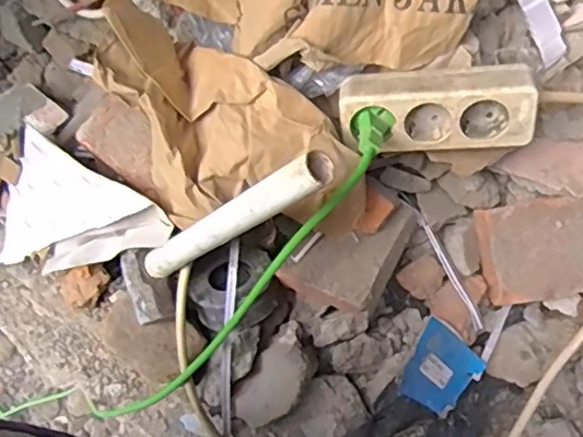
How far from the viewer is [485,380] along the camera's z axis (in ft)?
2.165

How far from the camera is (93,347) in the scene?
0.932 metres

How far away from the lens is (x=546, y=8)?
23.59 inches

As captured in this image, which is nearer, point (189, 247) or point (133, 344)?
point (189, 247)

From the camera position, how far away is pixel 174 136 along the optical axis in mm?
522

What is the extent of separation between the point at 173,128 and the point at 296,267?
182 millimetres

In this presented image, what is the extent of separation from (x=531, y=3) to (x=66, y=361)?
76.1cm

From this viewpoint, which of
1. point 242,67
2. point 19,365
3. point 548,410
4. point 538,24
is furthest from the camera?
point 19,365

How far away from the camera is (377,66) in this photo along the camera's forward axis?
54.7 centimetres

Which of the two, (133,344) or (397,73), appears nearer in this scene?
(397,73)

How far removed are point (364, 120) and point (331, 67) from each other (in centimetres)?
5.4

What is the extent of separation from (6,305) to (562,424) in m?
0.758

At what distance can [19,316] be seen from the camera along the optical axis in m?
0.941

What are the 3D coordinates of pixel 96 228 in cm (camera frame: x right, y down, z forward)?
(-17.3, 0.9, 57.5)

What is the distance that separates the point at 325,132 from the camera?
0.517 m

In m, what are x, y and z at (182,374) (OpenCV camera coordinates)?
(-0.103, 0.146, 0.606)

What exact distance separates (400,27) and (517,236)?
24.0cm

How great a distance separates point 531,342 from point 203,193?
369 millimetres

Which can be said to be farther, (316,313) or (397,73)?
(316,313)

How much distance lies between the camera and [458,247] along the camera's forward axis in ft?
2.118

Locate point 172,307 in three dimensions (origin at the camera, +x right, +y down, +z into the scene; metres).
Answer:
(-0.110, 0.082, 0.595)

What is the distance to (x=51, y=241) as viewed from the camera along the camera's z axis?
61.1 centimetres

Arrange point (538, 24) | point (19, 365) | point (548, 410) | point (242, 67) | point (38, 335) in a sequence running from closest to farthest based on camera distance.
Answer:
point (242, 67)
point (538, 24)
point (548, 410)
point (38, 335)
point (19, 365)
